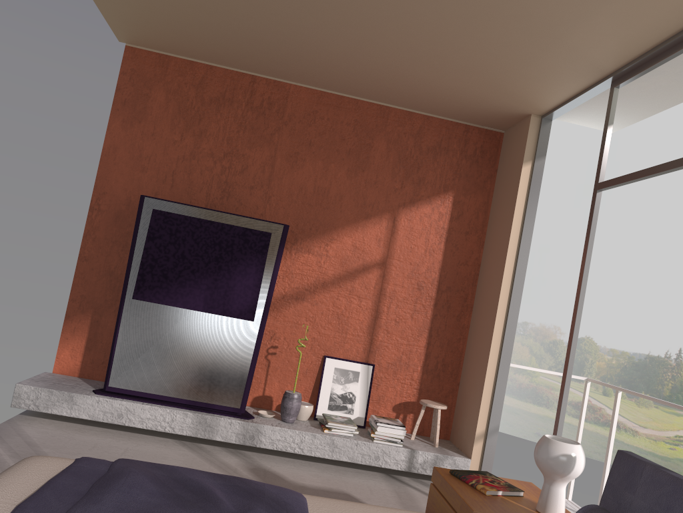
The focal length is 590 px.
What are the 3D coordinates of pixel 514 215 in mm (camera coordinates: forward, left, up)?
(4900, -1434, 340)

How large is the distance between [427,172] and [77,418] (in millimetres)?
3626

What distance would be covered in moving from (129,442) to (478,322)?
3012 mm

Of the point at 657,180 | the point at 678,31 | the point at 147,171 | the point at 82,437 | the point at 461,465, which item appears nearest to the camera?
the point at 678,31

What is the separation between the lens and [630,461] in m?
2.37

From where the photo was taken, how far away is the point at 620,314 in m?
19.8

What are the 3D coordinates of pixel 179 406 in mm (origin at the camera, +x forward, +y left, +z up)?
(4601, 1258, -1165)

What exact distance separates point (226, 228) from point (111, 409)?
1633 millimetres

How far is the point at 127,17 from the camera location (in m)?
4.57

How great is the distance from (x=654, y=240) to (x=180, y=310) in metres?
18.9

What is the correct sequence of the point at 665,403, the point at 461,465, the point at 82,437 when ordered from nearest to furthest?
the point at 665,403
the point at 82,437
the point at 461,465

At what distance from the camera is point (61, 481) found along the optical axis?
6.45 feet

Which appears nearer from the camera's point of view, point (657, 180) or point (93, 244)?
point (93, 244)

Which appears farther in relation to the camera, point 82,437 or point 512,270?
point 512,270

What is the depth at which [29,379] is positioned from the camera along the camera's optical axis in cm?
457

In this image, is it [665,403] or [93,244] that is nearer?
[665,403]

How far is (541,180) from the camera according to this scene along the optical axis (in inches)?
194

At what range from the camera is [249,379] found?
15.4 feet

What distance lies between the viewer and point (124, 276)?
506 centimetres

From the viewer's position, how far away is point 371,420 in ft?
16.3

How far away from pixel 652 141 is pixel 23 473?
866 inches

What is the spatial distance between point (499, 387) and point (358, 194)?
6.70ft

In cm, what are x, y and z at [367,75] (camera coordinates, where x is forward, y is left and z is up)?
(481, -21, 147)
